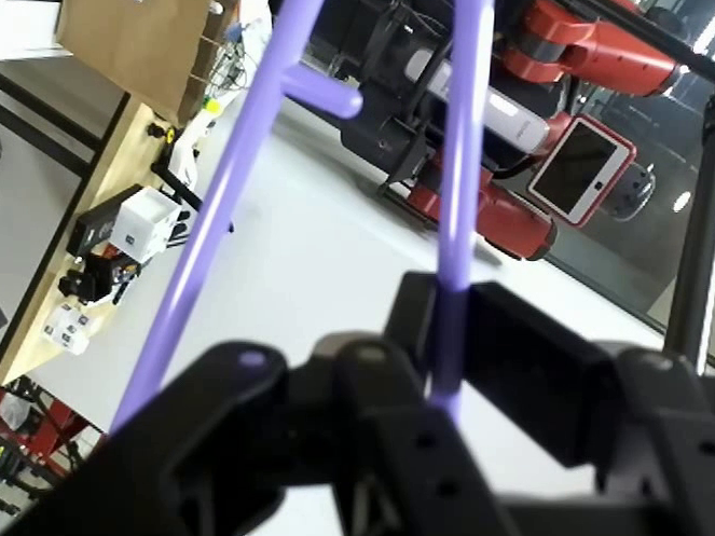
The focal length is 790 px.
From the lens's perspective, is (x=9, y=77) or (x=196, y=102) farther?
(x=9, y=77)

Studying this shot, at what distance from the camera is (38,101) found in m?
1.977

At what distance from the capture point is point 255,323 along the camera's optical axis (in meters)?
2.266

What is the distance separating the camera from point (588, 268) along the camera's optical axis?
4.055m

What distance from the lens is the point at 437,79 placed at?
2217mm

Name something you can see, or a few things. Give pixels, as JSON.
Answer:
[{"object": "purple hanger", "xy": [470, 113]}]

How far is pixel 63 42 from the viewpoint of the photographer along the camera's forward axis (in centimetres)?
140.1

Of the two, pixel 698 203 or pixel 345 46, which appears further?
pixel 345 46

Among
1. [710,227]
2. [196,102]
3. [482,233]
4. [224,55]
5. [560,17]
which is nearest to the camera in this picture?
[710,227]

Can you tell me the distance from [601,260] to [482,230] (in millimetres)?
1961

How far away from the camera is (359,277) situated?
2.186 metres

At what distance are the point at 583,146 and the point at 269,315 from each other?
1.000 m

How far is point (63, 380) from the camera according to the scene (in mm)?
2432

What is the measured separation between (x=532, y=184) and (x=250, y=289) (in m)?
0.866

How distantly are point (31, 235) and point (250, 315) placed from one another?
732mm

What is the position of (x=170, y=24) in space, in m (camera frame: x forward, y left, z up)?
(1.324, 0.320, 0.418)

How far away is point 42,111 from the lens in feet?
6.471

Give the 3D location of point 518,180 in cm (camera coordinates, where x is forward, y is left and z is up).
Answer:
(235.6, -47.0, 25.9)
